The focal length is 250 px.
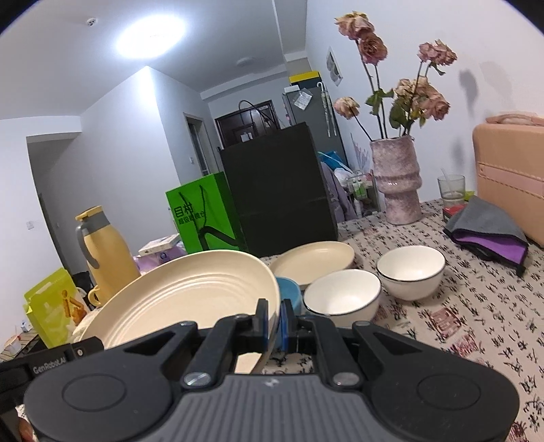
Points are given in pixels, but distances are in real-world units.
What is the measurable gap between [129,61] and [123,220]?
2.16m

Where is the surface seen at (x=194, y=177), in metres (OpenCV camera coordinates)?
(-1.104, -0.951, 3.349)

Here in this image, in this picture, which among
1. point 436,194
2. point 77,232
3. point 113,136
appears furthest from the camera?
point 113,136

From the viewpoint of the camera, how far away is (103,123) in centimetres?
263.5

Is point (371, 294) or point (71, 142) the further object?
point (71, 142)

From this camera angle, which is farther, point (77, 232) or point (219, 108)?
point (219, 108)

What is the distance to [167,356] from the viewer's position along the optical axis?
0.06 meters

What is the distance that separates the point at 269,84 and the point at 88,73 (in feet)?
11.40

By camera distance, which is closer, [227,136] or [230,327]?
[230,327]

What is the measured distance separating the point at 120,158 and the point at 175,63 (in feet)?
5.07

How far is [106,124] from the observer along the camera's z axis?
2636 millimetres

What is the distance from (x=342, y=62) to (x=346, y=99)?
1594 millimetres

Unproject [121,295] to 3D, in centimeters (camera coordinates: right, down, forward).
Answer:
(-14.9, 5.0, 21.5)

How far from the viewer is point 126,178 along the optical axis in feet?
9.46

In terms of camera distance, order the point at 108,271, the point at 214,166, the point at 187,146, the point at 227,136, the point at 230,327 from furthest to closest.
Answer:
the point at 227,136 > the point at 214,166 > the point at 187,146 > the point at 108,271 > the point at 230,327

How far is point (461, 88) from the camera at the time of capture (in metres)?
0.53

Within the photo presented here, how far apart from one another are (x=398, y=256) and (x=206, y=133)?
462.9 centimetres

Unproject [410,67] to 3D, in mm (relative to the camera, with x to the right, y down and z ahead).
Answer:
(630, -813, 810)

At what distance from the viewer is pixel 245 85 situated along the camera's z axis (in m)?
4.32

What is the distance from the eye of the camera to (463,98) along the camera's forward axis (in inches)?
21.48

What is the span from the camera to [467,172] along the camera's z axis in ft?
2.29

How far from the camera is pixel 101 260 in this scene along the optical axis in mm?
581

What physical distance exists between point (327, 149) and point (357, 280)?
3.00m
